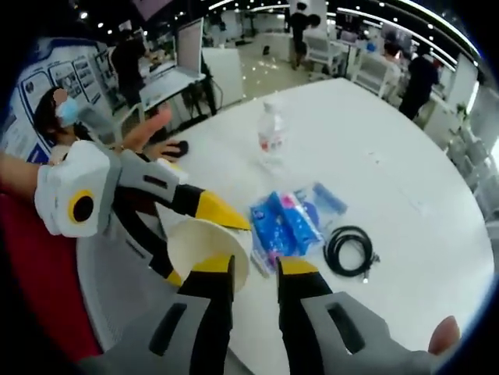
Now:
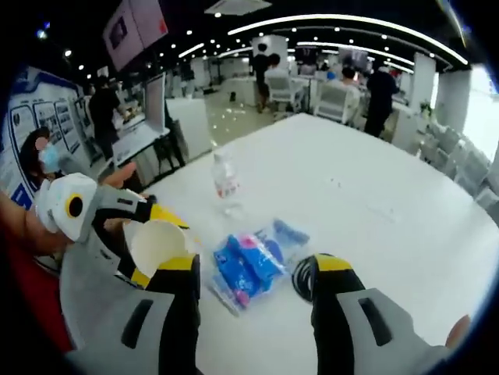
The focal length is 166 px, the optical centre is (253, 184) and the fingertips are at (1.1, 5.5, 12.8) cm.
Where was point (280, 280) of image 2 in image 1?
[316, 246]
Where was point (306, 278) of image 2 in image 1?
[338, 248]
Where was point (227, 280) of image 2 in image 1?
[261, 239]
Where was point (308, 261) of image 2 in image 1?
[342, 230]
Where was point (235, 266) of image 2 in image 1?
[272, 225]
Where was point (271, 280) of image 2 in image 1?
[308, 245]
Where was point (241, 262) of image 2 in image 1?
[279, 221]
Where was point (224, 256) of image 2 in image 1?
[262, 212]
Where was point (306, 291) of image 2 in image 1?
[335, 263]
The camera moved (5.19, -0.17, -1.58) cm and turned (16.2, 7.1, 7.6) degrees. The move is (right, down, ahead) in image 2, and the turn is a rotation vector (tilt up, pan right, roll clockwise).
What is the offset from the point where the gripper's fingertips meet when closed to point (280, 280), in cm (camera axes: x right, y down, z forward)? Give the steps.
In image 1: (316, 246)
Lens distortion: too large to triangulate
Depth by eye ≈ 28.5 cm
Right of the camera ≈ 5.5 cm
Down from the camera ≈ 19.0 cm
From the fingertips = (right, down, depth) - fingertips = (5.5, 19.0, 28.5) - (1.1, 5.5, 12.8) = (4.4, 13.5, 15.7) cm
Is that point where the fingertips would close? no
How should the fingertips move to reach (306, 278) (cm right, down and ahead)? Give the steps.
In image 1: (338, 248)
Lens distortion: too large to triangulate
Depth by eye ≈ 26.5 cm
Right of the camera ≈ 10.2 cm
Down from the camera ≈ 17.8 cm
From the fingertips = (right, down, depth) - fingertips = (10.2, 17.8, 26.5) - (1.1, 5.5, 12.8) = (9.1, 12.3, 13.7) cm
Is that point where the fingertips would close? no
